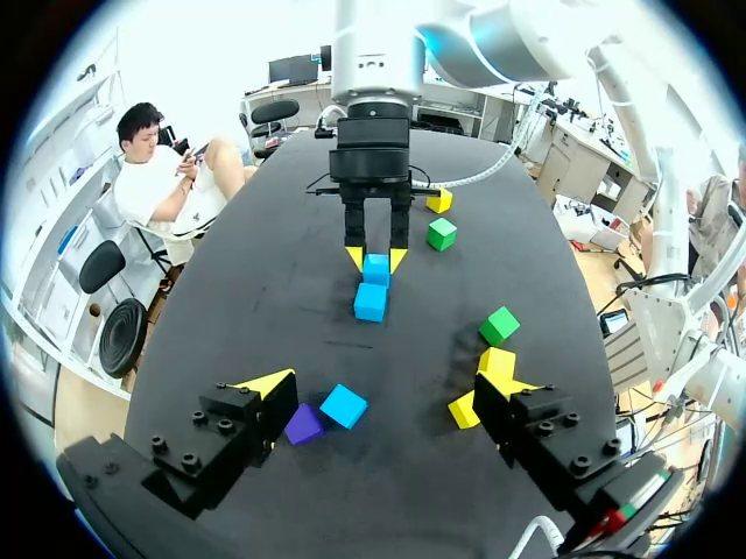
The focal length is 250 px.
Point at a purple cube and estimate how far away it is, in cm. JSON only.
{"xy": [304, 427], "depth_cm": 17.9}
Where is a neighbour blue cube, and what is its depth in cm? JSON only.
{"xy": [377, 273], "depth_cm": 28.1}
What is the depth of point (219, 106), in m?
1.465
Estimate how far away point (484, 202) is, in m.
0.421
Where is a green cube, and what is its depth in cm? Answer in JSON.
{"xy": [441, 232], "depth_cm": 32.2}
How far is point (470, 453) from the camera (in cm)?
18.9
